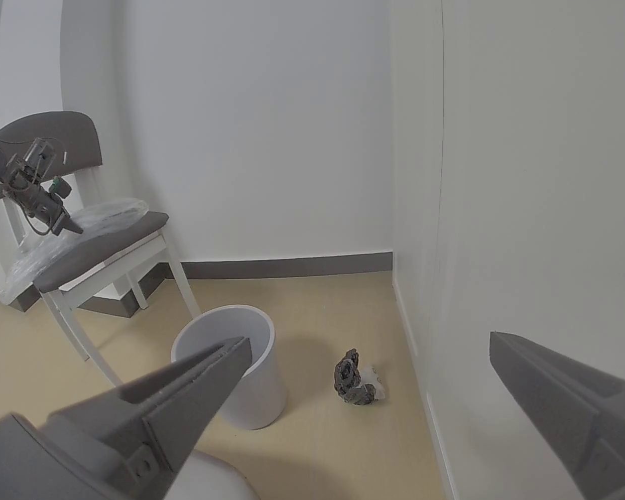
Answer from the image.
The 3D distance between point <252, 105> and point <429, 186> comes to 73.2 cm.
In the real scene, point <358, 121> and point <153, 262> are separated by 111.7 cm, point to point.
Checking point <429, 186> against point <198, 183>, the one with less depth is point <429, 186>.
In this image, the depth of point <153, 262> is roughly 119.0 cm.
